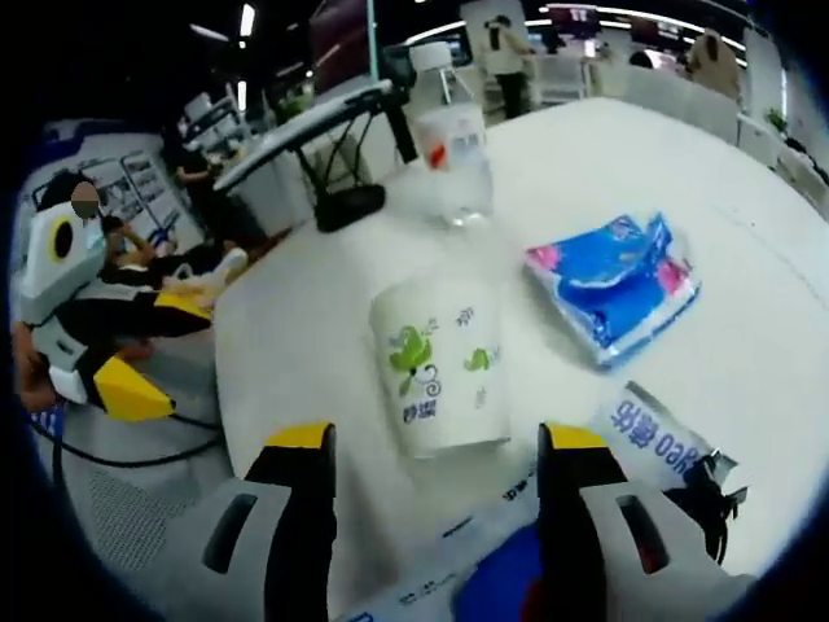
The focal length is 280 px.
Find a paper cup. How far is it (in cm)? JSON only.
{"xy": [435, 329], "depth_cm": 11.7}
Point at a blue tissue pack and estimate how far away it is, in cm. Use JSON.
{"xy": [619, 279], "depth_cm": 14.5}
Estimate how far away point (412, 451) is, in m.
0.100
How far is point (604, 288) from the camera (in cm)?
14.6
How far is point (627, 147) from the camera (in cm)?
31.4
